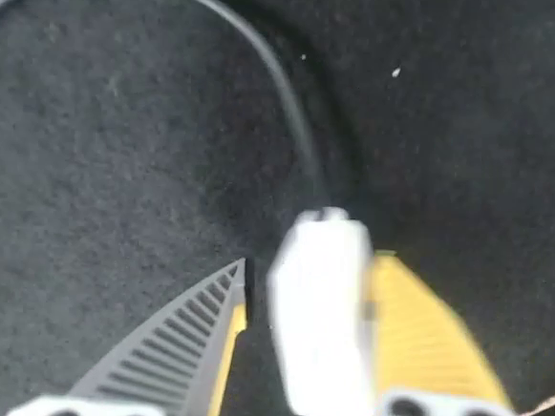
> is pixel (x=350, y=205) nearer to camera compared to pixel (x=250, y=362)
yes
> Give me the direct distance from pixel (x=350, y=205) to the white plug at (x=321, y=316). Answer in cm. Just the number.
3.3
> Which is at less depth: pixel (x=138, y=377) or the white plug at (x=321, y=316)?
pixel (x=138, y=377)
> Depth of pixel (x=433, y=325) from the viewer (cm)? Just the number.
9.7
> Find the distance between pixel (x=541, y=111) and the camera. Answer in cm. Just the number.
11.4
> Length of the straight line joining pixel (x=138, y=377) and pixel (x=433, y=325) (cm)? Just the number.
6.3
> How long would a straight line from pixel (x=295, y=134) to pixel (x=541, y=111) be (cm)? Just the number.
6.4
